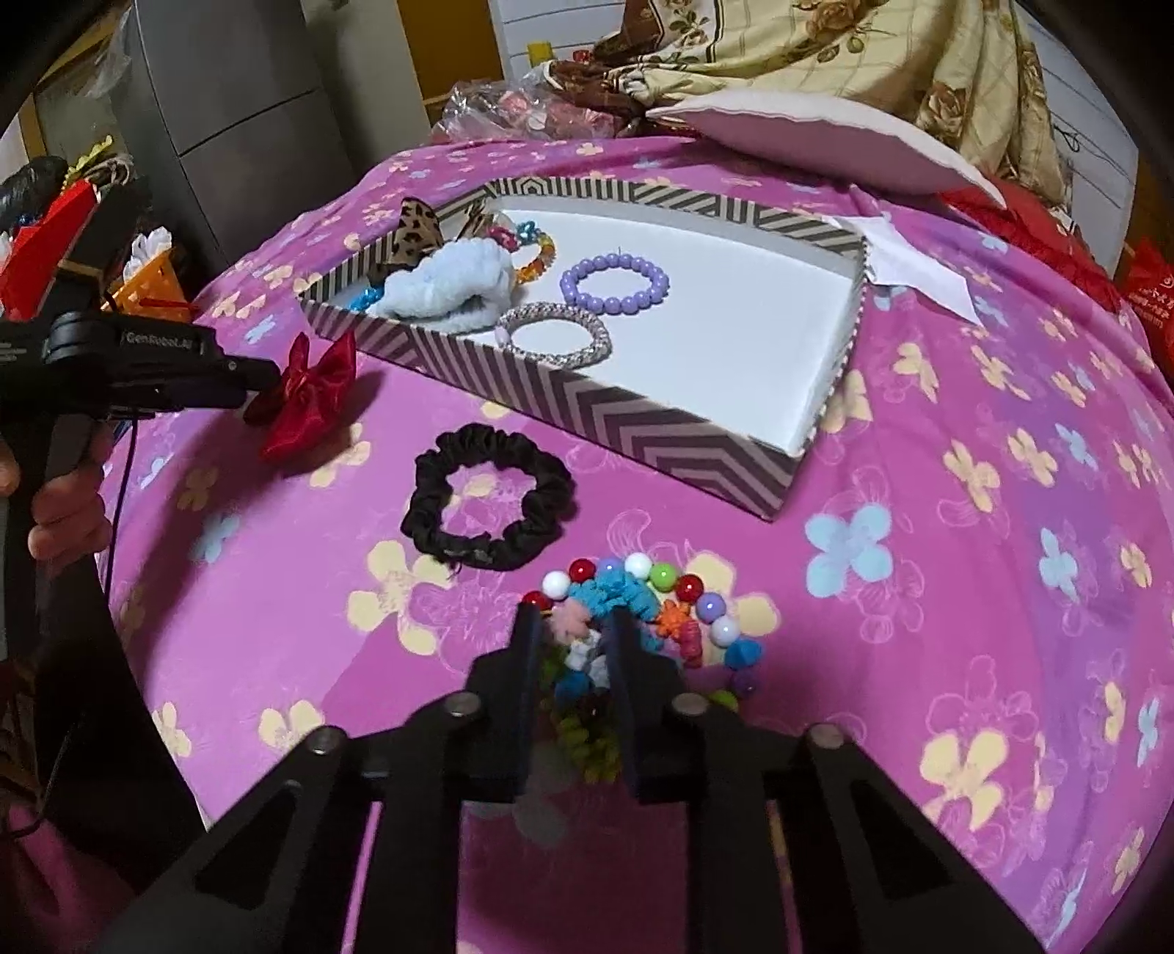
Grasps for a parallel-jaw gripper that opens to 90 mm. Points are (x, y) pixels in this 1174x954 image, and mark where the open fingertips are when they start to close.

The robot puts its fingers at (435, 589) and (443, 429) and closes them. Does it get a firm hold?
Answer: Yes

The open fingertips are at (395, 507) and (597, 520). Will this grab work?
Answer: Yes

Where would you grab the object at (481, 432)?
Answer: [[406, 469], [587, 525]]

